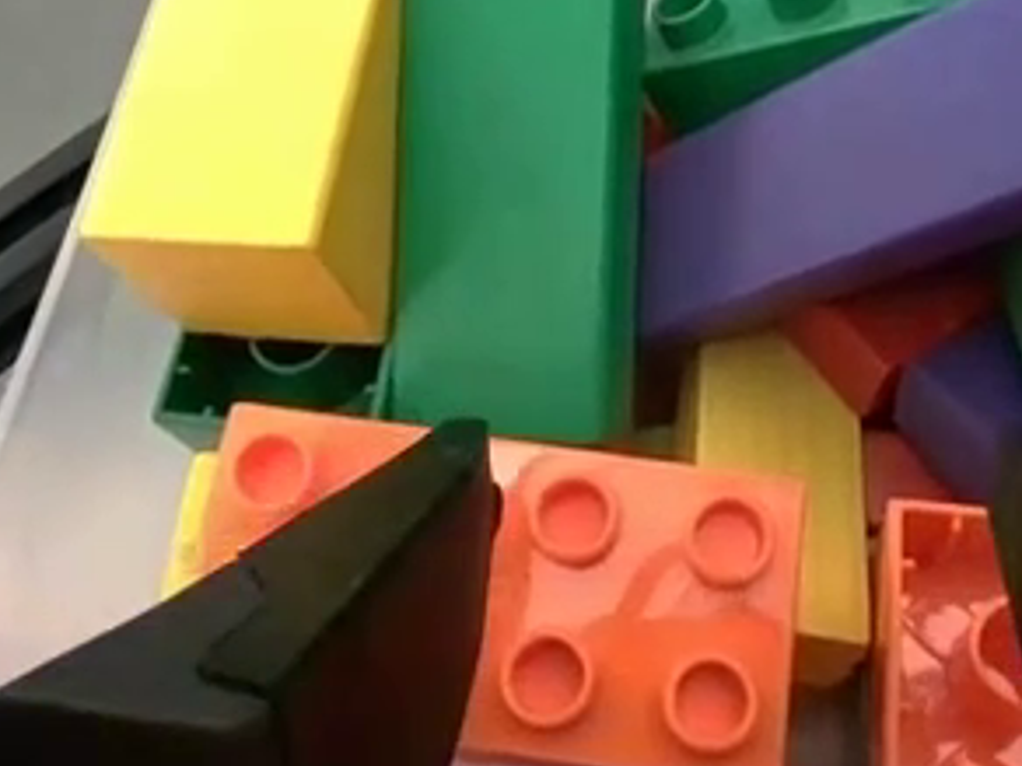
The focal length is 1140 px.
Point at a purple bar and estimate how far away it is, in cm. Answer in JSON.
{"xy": [946, 138], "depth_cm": 12.6}
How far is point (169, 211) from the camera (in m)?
0.130
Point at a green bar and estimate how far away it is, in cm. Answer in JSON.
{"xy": [519, 36], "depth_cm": 14.7}
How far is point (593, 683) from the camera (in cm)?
11.0
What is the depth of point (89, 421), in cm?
14.0
